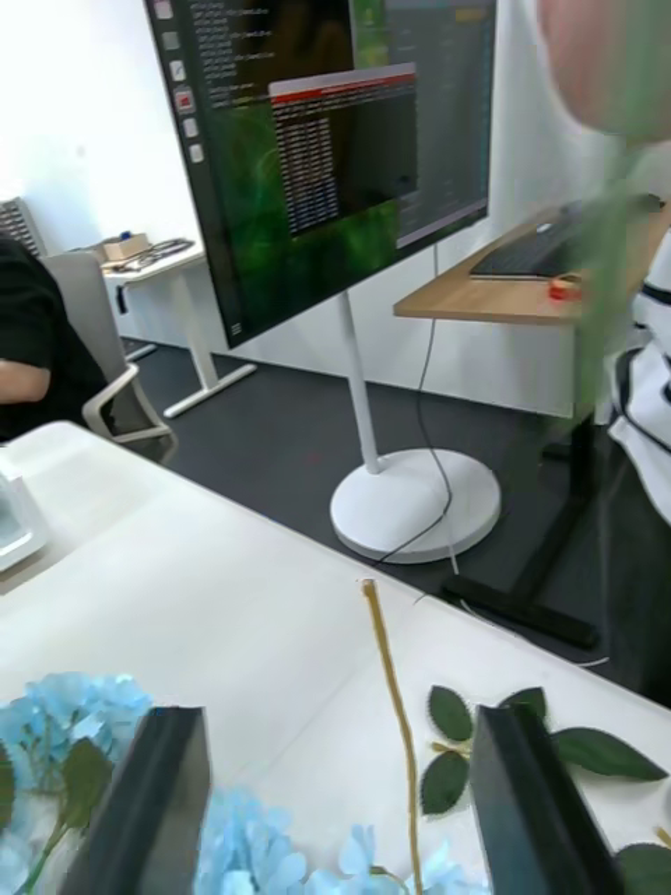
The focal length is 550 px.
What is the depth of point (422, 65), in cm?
128.7
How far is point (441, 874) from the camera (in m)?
0.330
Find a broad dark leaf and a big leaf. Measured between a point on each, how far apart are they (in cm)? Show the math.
Broad dark leaf: at (443, 781), depth ≈ 37.1 cm
Big leaf: at (601, 753), depth ≈ 36.8 cm
Gap across the image ≈ 10.8 cm
Depth gap = 37.1 − 36.8 = 0.3 cm
Distance = √(gap across the image² + depth gap²) = √(10.8² + 0.3²) = 10.8 cm
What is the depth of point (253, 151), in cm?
101.5
